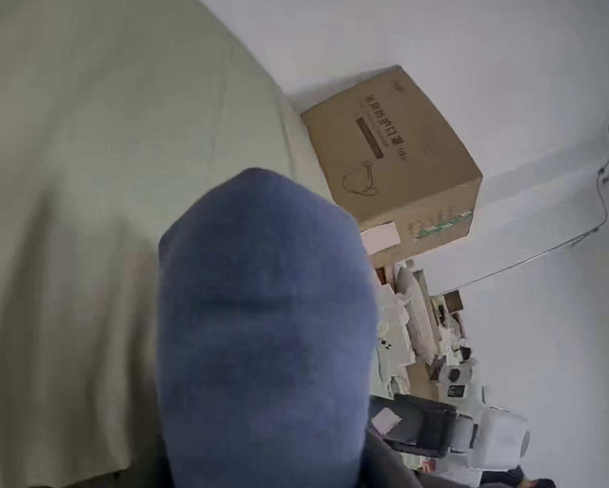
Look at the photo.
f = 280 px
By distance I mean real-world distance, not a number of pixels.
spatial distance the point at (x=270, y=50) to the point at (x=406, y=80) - 54 centimeters.
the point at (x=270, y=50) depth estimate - 86 centimeters.
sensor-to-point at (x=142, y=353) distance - 12 centimeters.
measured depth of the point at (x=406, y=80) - 100 centimeters.
